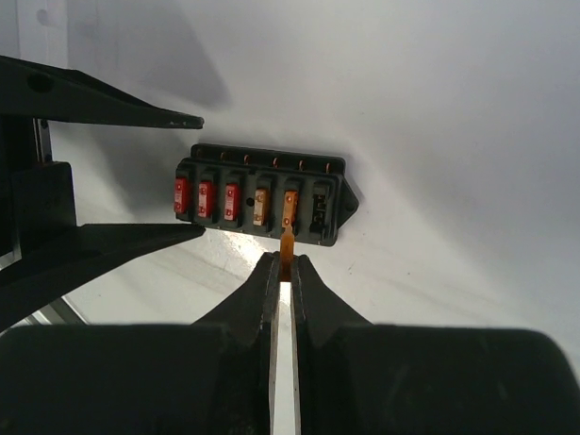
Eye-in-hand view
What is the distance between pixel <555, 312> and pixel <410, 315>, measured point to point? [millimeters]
79mm.
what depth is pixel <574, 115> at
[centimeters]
18.0cm.
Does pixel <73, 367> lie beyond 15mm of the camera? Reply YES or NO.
YES.
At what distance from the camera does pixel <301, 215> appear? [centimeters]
19.9cm.
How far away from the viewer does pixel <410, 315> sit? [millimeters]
227mm.
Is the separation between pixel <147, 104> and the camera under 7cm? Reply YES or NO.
NO.
